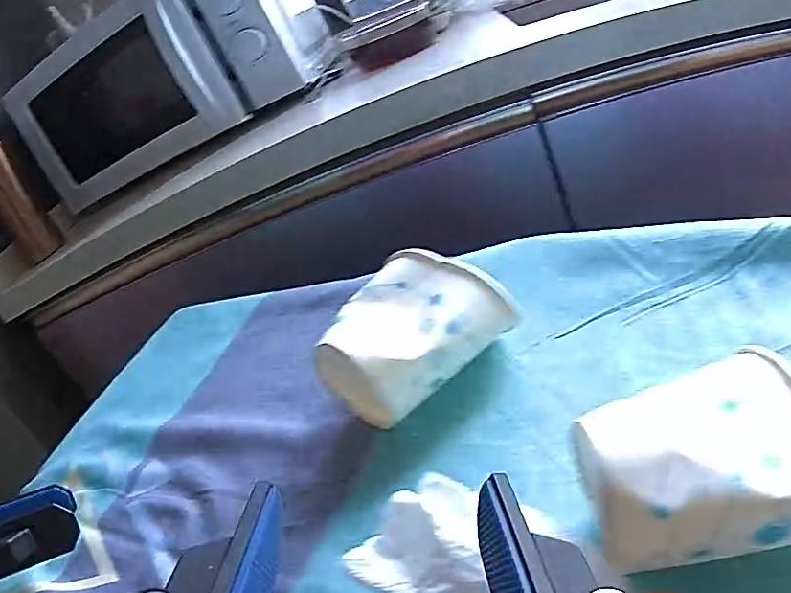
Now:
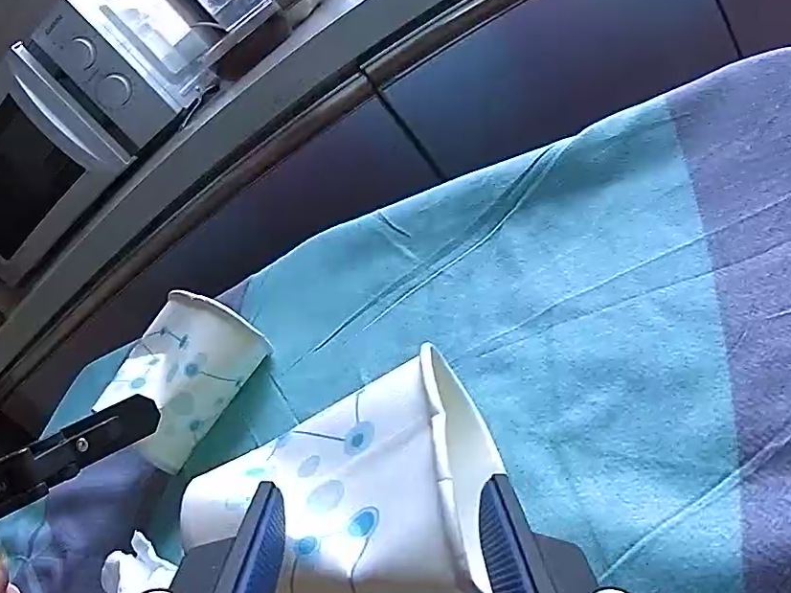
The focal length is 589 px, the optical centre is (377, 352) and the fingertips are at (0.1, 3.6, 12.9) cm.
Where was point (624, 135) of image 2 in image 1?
out of view
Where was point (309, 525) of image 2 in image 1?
[718, 462]
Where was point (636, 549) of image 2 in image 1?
out of view
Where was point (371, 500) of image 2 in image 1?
[771, 449]
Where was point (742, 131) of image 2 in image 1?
out of view
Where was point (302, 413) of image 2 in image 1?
[563, 389]
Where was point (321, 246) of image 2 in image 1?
[544, 249]
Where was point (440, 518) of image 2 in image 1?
out of view
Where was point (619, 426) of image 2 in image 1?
out of view
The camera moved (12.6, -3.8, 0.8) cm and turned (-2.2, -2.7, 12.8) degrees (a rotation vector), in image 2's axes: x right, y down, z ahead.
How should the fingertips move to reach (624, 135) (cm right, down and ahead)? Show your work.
Match in image 1: out of view, so can't triangulate
Depth: about 20.8 cm
Right of the camera: about 9.8 cm
Down from the camera: about -8.6 cm
From the fingertips = (right, down, depth) - fingertips = (9.8, -8.6, 20.8) - (0.1, 3.6, 12.9) = (9.7, -12.2, 7.9) cm
Is that point where the fingertips would close? no
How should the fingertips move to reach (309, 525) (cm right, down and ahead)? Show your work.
Match in image 1: (718, 462)
Lens distortion: too large to triangulate
Depth: about 13.5 cm
Right of the camera = (x - centre x) * depth / focal length = (309 - 377) * 13.5 / 589 = -1.6 cm
Down from the camera = (y - centre y) * depth / focal length = (525 - 352) * 13.5 / 589 = 4.0 cm
From the fingertips = (right, down, depth) - fingertips = (-1.6, 4.0, 13.5) - (0.1, 3.6, 12.9) = (-1.7, 0.4, 0.6) cm
Is that point where the fingertips would close? yes
